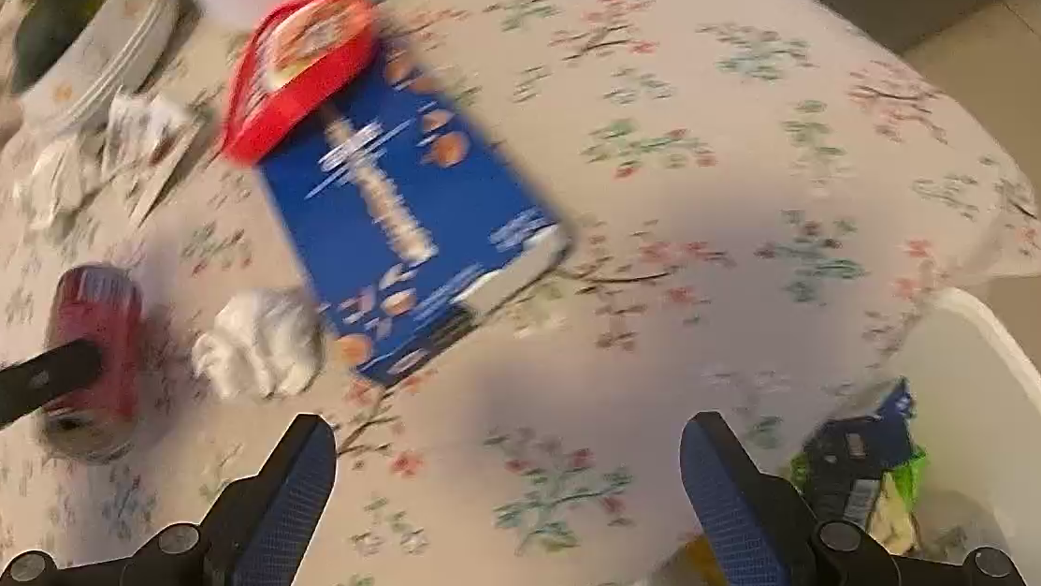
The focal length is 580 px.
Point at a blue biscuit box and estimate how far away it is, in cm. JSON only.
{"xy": [410, 224], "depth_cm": 21.7}
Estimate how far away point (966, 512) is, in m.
0.256
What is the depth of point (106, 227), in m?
0.313
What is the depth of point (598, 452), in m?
0.189
